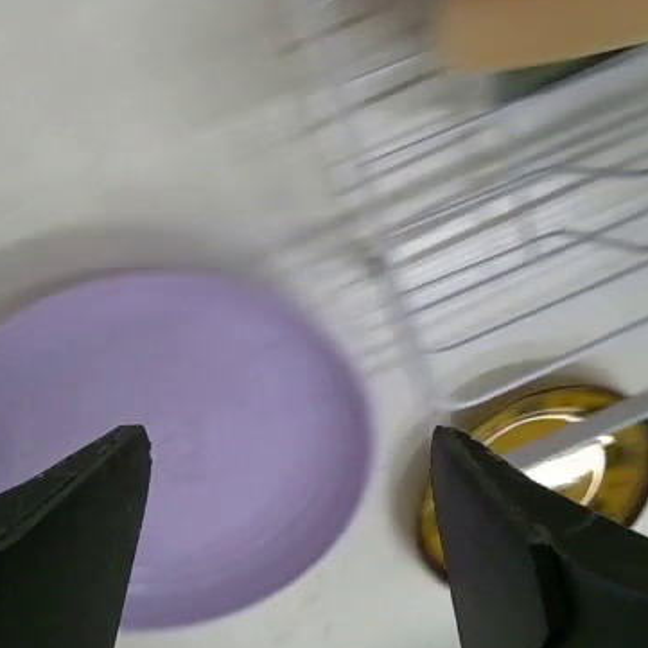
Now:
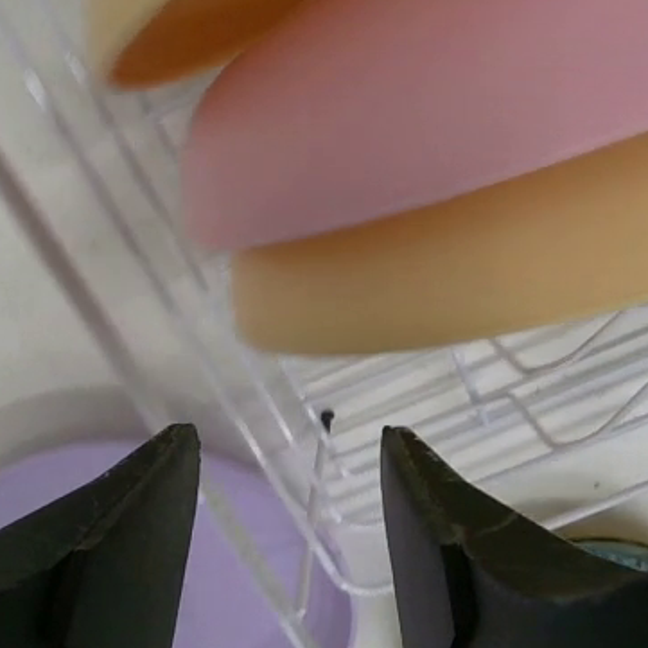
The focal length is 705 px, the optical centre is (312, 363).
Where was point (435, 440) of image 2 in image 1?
[456, 290]
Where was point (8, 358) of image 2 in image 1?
[37, 181]
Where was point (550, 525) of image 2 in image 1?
[542, 376]
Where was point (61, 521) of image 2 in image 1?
on the gripper
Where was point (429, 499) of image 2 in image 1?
on the gripper
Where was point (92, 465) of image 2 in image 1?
[117, 310]
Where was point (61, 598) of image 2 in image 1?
on the gripper
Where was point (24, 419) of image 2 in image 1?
[47, 255]
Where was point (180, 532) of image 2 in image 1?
on the gripper
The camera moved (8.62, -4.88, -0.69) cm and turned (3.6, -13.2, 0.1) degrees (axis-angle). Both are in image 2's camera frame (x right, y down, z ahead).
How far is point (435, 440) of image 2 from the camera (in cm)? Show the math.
In image 1: (456, 290)
Lens distortion: small
With the camera's turn undone = (456, 290) rotated by (-3.6, 13.2, -0.1) degrees = (636, 330)
Parallax in x = 636 - 435 = 201 px
Pixels from centre = 636 - 312 = 324 px
Depth = (focal length · move right - pixels from centre · move ahead) / parallax = (705 · 8.62 - 324 · (-0.69)) / 201 = (6077.1 - (-223.56)) / 201 = 6300.66 / 201 = 31.3 cm
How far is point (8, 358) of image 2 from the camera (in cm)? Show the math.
In image 1: (37, 181)
Lens distortion: small
With the camera's turn undone = (37, 181) rotated by (-3.6, 13.2, -0.1) degrees = (214, 237)
Parallax in x = 214 - 8 = 206 px
Pixels from centre = 214 - 312 = -98 px
Depth = (focal length · move right - pixels from centre · move ahead) / parallax = (705 · 8.62 - (-98) · (-0.69)) / 206 = (6077.1 - 67.62) / 206 = 6009.48 / 206 = 29.2 cm
